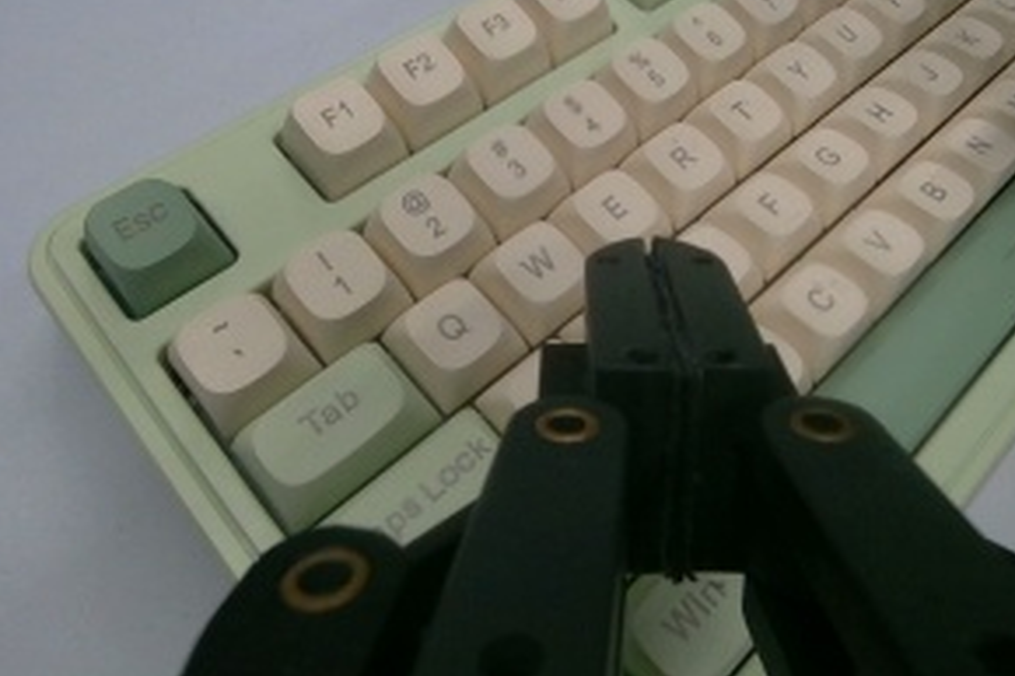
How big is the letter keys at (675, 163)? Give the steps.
True size ≈ 1.6 cm
Opposite edges: (655, 140), (708, 200)
Apparent size = √((708 - 655)² + (200 - 140)²) = 80 px
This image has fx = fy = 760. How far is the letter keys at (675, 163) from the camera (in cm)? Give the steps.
Distance = focal length × true size / apparent size = 760 × 1.6 / 80 = 15.2 cm
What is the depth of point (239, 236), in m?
0.14
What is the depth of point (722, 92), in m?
0.16
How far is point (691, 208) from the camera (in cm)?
14.7
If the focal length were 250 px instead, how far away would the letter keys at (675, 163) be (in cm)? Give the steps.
Distance = focal length × true size / apparent size = 250 × 1.6 / 80 = 5.0 cm
